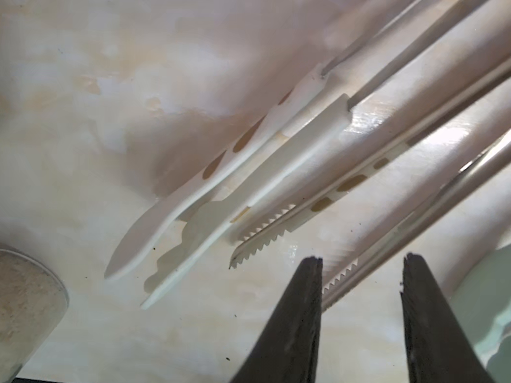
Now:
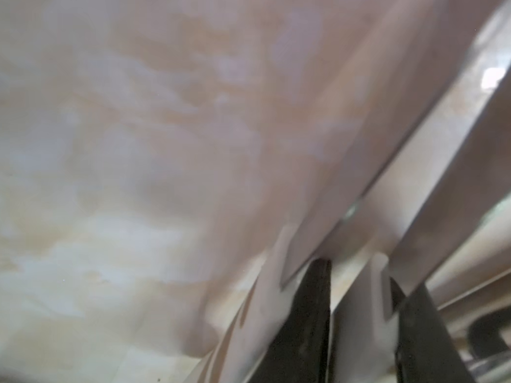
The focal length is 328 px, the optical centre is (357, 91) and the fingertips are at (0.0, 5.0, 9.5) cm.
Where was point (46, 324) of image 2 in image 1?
[87, 161]
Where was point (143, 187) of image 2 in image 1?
[226, 18]
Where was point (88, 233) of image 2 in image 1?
[169, 58]
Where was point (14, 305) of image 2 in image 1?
[73, 132]
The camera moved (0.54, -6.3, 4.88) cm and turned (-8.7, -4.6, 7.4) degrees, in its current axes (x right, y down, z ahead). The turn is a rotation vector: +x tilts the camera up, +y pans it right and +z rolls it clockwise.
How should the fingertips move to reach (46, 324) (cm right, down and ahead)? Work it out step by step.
Same point in image 1: (87, 161)
Lens distortion: small
Without the rotation = (87, 161) rotated by (8.7, 4.6, -7.4) degrees = (142, 137)
Disparity in y = 137 - 324 = -187 px
Pixels from centre = 137 - 91 = 46 px
Depth = (focal length * move down - pixels from centre * move ahead) / disparity = (328 * (-6.3) - 46 * 4.88) / (-187) = (-2066.4 - 224.48) / (-187) = -2290.88 / (-187) = 12.3 cm
Right of the camera: about -11.7 cm
Down from the camera: about 8.3 cm
From the fingertips = (right, down, depth) - fingertips = (-11.7, 8.3, 12.3) - (0.0, 5.0, 9.5) = (-11.7, 3.3, 2.8) cm
Between the fingers? no
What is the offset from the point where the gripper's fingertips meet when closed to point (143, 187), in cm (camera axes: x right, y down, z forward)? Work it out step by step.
Same point in image 1: (226, 18)
Lens distortion: small
Without the rotation = (226, 18) rotated by (8.7, 4.6, -7.4) degrees = (239, -17)
Disparity in y = -17 - 187 = -204 px
Pixels from centre = -17 - 91 = -108 px
Depth = (focal length * move down - pixels from centre * move ahead) / disparity = (328 * (-6.3) - (-108) * 4.88) / (-204) = (-2066.4 - (-527.04)) / (-204) = -1539.36 / (-204) = 7.5 cm
Right of the camera = (x - centre x) * depth / focal length = (143 - 357) * 7.5 / 328 = -4.9 cm
Down from the camera = (y - centre y) * depth / focal length = (187 - 91) * 7.5 / 328 = 2.2 cm
From the fingertips = (right, down, depth) - fingertips = (-4.9, 2.2, 7.5) - (0.0, 5.0, 9.5) = (-4.9, -2.8, -2.0) cm
Between the fingers? no
